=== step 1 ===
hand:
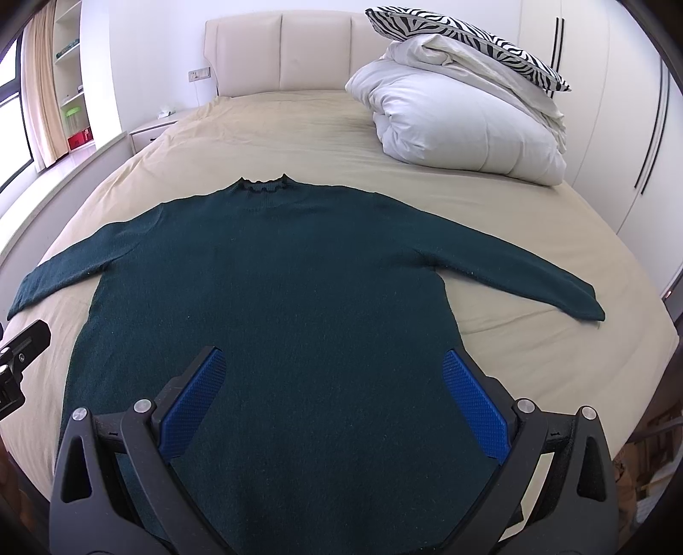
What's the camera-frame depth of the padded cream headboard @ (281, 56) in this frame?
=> approx. 47.3 in
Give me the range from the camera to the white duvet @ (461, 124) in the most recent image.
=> approx. 18.2 in
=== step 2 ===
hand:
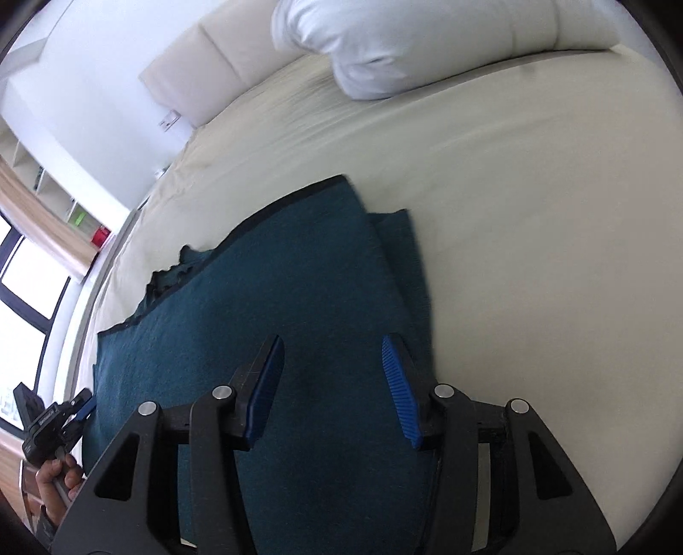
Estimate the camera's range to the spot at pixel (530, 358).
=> approx. 3.1 in
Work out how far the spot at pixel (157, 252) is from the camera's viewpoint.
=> approx. 13.5 in
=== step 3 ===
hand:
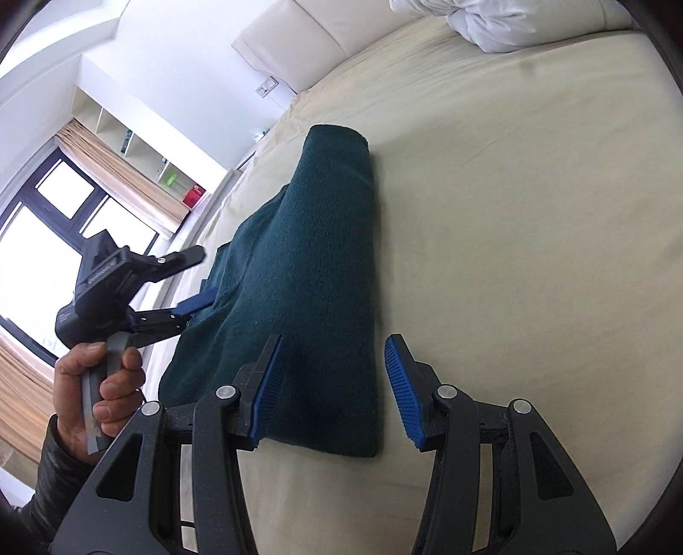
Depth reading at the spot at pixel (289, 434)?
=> approx. 4.9 in
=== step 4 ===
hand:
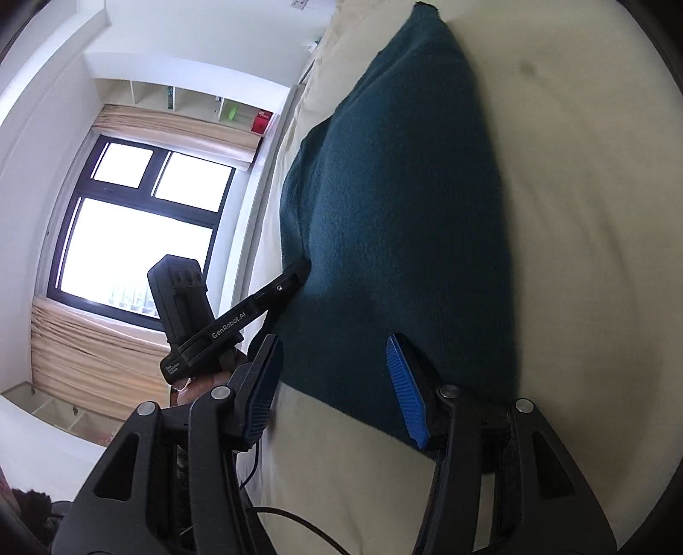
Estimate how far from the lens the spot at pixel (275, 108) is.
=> approx. 66.3 in
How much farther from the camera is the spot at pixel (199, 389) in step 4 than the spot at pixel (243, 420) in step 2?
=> 5.9 in
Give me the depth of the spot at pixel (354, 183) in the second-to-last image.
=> approx. 8.2 in
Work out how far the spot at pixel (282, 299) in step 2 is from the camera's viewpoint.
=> approx. 6.3 in
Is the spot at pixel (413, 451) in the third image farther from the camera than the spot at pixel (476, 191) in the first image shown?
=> nope
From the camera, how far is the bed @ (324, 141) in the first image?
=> approx. 25.8 in
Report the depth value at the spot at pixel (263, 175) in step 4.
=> approx. 50.5 in
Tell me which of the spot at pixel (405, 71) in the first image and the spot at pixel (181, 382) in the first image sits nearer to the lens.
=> the spot at pixel (181, 382) in the first image
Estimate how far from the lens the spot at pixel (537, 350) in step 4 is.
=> approx. 2.8 in
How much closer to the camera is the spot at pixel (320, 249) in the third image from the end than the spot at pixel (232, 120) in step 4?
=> 67.2 in
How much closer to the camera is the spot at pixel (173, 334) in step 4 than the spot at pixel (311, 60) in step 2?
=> 24.5 in
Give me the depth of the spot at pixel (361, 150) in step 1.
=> approx. 24.6 in
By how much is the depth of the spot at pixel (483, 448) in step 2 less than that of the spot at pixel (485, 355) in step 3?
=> 1.5 in
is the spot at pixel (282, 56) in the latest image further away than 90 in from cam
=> nope
